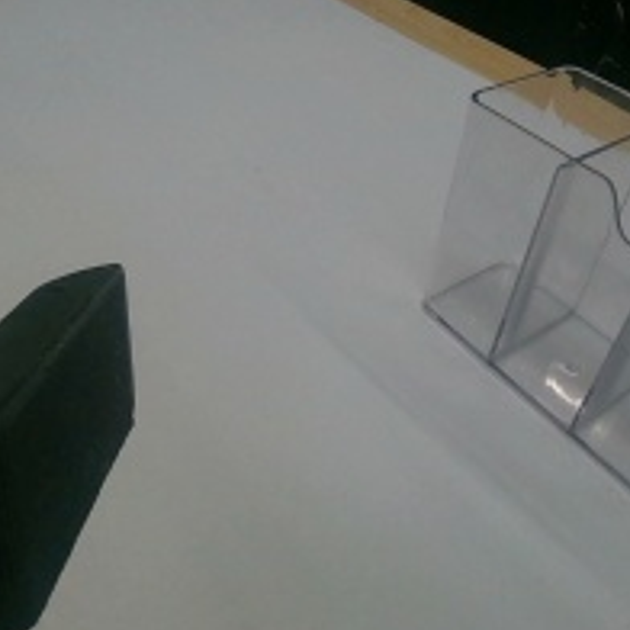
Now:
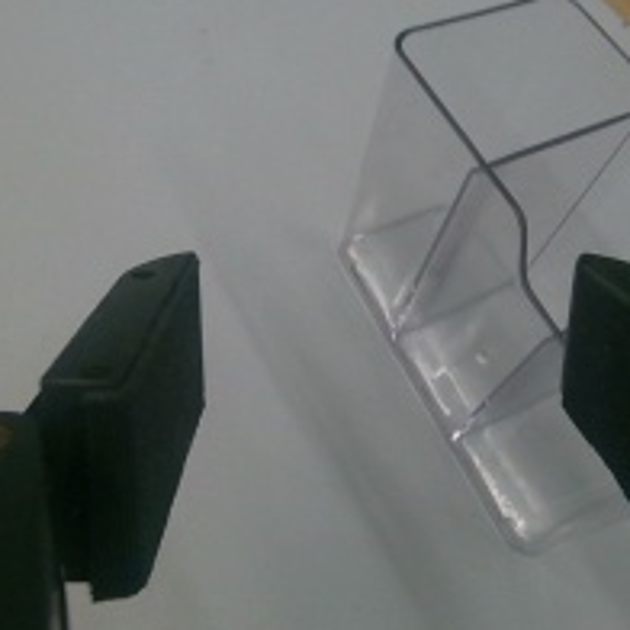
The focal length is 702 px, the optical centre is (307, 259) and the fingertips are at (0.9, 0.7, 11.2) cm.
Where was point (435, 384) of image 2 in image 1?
[536, 392]
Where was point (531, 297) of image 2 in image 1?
out of view
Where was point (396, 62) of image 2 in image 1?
[476, 110]
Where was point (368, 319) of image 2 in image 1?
[463, 354]
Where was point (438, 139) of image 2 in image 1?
[522, 159]
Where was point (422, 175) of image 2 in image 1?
[492, 222]
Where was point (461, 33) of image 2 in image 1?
[513, 92]
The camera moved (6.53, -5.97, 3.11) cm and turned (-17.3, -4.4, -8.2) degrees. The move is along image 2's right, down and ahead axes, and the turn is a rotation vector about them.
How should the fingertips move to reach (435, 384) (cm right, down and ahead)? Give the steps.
Same point in image 1: (536, 392)
Lens distortion: small
With the camera's turn undone = (536, 392) rotated by (17.3, 4.4, 8.2) degrees = (586, 215)
Disparity in y = 215 - 384 = -169 px
Pixels from centre = 215 - 259 = -44 px
Depth = (focal length * move down - pixels from centre * move ahead) / disparity = (702 * (-5.97) - (-44) * 3.11) / (-169) = (-4190.94 - (-136.84)) / (-169) = -4054.1 / (-169) = 24.0 cm
Right of the camera = (x - centre x) * depth / focal length = (435 - 307) * 24.0 / 702 = 4.4 cm
Down from the camera = (y - centre y) * depth / focal length = (384 - 259) * 24.0 / 702 = 4.3 cm
From the fingertips = (right, down, depth) - fingertips = (4.4, 4.3, 24.0) - (0.9, 0.7, 11.2) = (3.5, 3.6, 12.8) cm
Would the fingertips close on that exact spot? no
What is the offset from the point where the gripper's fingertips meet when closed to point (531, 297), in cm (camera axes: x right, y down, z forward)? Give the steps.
Same point in image 1: out of view, so can't triangulate
Depth ~ 16.6 cm
Right of the camera = (x - centre x) * depth / focal length = (531 - 307) * 16.6 / 702 = 5.3 cm
Down from the camera = (y - centre y) * depth / focal length = (297 - 259) * 16.6 / 702 = 0.9 cm
From the fingertips = (right, down, depth) - fingertips = (5.3, 0.9, 16.6) - (0.9, 0.7, 11.2) = (4.4, 0.2, 5.4) cm
Would the fingertips close on that exact spot? no
